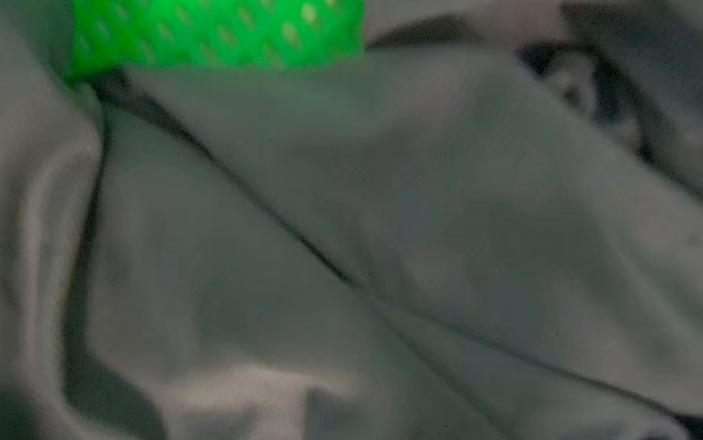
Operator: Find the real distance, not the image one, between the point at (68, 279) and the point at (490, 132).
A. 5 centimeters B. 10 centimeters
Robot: B.
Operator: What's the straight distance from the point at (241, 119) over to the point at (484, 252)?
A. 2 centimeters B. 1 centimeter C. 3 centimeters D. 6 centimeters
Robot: D.
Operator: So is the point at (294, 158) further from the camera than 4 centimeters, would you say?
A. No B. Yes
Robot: B.
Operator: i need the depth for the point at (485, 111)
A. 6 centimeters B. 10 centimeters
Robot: B.
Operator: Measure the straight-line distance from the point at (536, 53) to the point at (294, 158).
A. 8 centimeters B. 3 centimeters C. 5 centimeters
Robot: C.
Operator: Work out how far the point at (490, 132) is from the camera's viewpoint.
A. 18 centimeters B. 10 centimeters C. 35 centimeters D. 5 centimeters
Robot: B.
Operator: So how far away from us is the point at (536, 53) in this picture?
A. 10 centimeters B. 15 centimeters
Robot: A.
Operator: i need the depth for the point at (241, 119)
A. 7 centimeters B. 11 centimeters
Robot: B.
